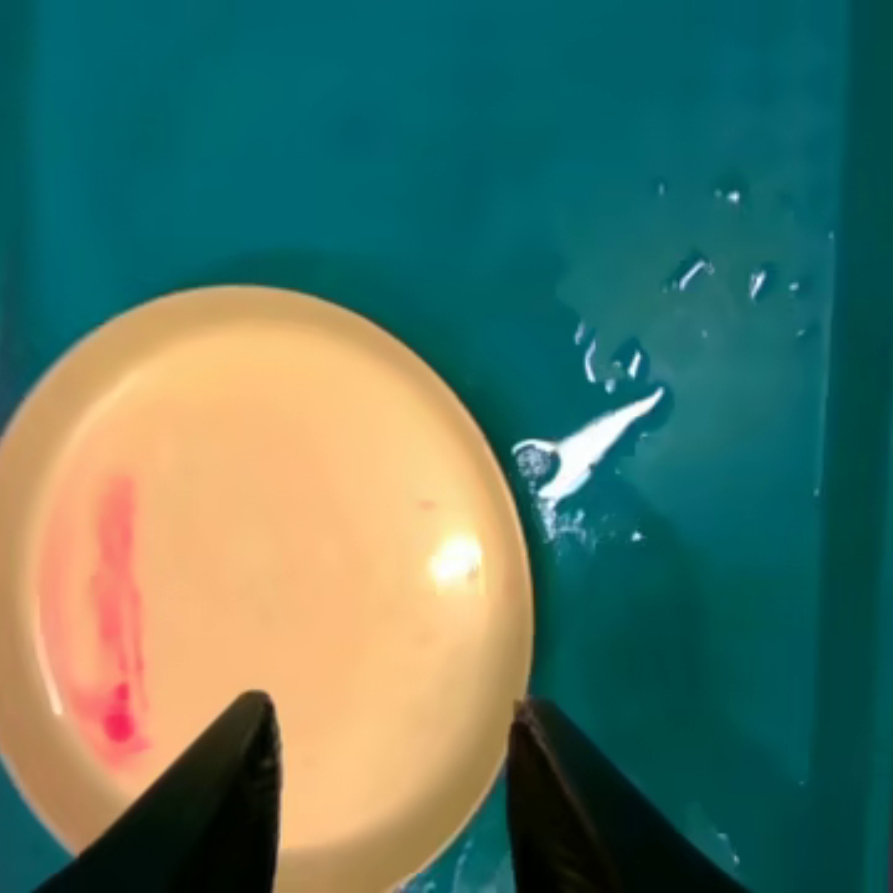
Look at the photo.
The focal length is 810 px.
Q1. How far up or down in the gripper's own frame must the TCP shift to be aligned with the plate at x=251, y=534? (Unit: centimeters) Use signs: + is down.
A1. 5.9

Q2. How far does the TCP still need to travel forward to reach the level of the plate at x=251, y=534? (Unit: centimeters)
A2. 14.5

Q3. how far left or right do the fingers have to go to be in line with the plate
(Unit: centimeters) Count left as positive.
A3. 4.4

